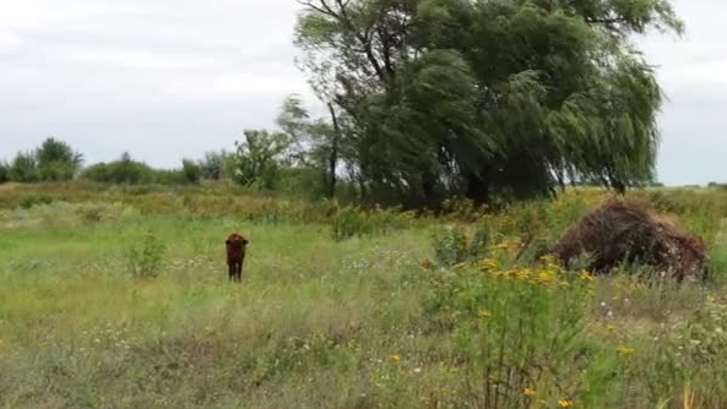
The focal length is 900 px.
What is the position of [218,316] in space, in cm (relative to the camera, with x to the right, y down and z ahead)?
(-108, 83, 672)

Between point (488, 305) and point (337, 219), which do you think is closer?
point (488, 305)

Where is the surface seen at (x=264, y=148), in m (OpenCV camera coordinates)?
(-7.69, -4.32, 69.97)

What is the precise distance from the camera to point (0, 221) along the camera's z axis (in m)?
31.4

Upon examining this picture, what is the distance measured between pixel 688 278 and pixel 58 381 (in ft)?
22.6

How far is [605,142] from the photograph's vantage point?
2931cm

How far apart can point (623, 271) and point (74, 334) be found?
6114 millimetres

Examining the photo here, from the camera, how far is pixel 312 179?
31.1m

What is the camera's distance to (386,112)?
2897cm

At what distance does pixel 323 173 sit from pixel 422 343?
24.9 m

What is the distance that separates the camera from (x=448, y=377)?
5166 mm

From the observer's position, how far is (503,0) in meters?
30.7

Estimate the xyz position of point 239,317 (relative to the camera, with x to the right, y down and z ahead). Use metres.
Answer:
(-0.91, 0.83, 6.64)

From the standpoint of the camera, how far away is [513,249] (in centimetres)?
1055

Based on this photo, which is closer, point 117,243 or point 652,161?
point 117,243

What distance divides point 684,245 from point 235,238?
5.28 metres

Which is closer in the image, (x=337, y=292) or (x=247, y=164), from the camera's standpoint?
(x=337, y=292)

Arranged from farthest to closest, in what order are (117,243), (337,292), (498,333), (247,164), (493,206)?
(247,164)
(493,206)
(117,243)
(337,292)
(498,333)

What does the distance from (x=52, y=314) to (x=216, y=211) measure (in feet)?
73.8

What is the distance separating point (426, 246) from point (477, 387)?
833 cm

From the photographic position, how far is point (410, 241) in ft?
46.8

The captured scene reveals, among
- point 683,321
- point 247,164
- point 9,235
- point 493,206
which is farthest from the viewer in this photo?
point 247,164

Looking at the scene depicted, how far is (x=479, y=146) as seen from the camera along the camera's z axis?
28653 millimetres
